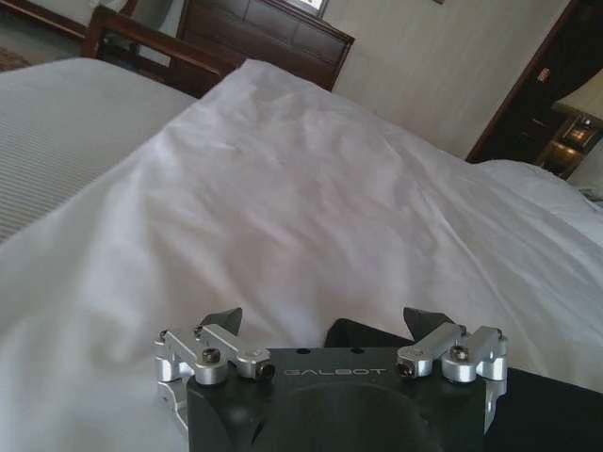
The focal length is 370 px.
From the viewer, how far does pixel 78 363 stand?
15.6cm

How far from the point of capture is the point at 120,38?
122.4 cm

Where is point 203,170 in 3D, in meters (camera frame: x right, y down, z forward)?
(-0.104, -0.063, 0.388)

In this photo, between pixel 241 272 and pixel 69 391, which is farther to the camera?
pixel 241 272

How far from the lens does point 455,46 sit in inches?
122.38

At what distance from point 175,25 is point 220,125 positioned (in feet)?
8.83

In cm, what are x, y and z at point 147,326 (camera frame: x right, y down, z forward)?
(-7.9, 4.8, 18.7)

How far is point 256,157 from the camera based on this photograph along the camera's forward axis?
1.578 ft

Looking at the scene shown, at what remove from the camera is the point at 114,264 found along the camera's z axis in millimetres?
233

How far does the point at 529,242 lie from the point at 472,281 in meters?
0.38

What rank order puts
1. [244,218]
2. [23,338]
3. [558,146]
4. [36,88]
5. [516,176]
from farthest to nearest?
[558,146] > [516,176] > [36,88] > [244,218] > [23,338]

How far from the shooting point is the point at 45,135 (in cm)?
65.7

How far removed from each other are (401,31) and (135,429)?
3475 mm

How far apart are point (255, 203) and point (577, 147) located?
2.56m

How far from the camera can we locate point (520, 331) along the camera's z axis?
0.37 m

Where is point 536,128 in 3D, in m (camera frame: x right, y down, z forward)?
(2.032, -0.893, 3.219)

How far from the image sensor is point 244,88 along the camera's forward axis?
872mm

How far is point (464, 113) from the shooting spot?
338.7cm

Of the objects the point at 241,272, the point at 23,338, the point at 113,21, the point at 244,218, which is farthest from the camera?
the point at 113,21

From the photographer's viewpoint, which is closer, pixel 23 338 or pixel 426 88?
pixel 23 338

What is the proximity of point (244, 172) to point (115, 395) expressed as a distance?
0.30m

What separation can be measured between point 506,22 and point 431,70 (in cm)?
67.2

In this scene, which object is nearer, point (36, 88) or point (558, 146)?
point (36, 88)
